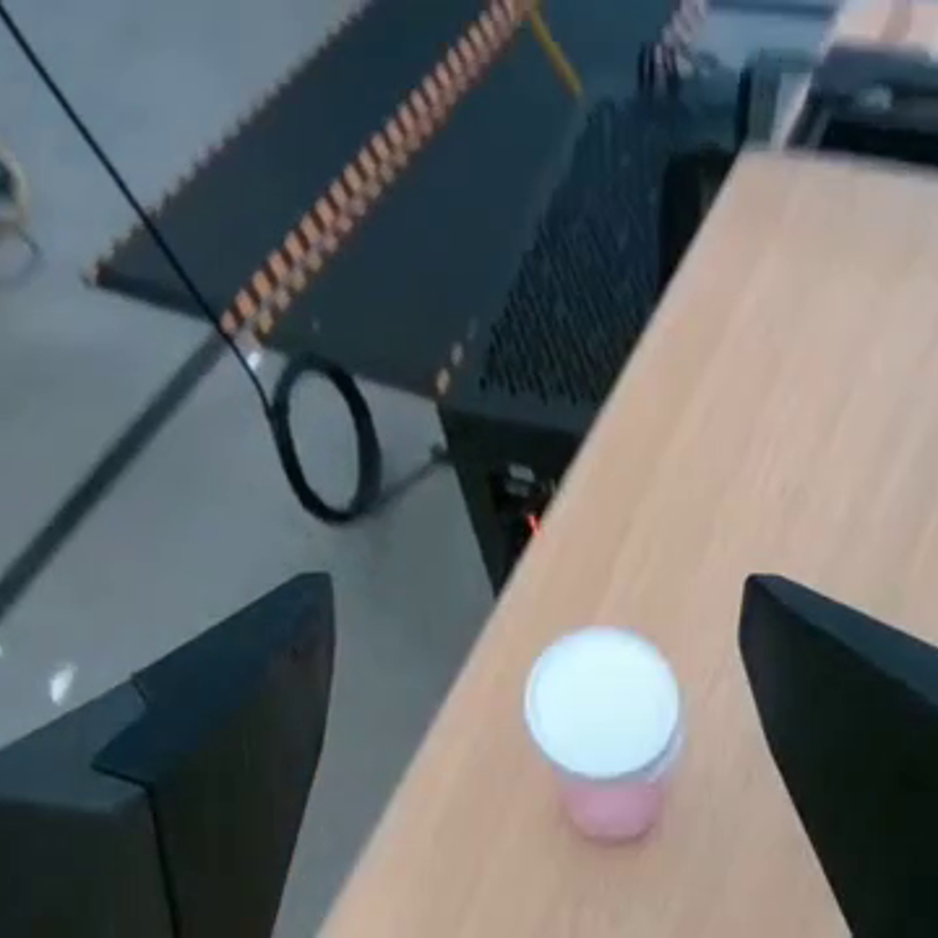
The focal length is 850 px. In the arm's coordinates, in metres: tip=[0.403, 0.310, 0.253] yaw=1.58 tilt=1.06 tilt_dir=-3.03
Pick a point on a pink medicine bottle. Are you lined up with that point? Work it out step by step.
Pink medicine bottle: at (603, 730)
Spot straight below the gripper: (561, 755)
Gap right in the image ~ 0.008 m
Gap up in the image ~ 0.004 m
Image right, in the arm's axes = (cos(yaw), sin(yaw)) = (cos(1.58), sin(1.58)) = (-0.009, 1.000)
Image up, in the arm's axes = (-sin(yaw), cos(yaw)) = (-1.000, -0.009)
Move = gap right * image right + gap up * image up = 0.008 * (-0.009, 1.000) + 0.004 * (-1.000, -0.009) = (-0.004, 0.008) m
Goal = tip + move = (0.403, 0.310) + (-0.004, 0.008) = (0.399, 0.318) m
Distance to move = sqrt((-0.004)**2 + 0.008**2) = 0.009 m
Lined up (within 0.02 m)? 0.009 < 0.02, so yes
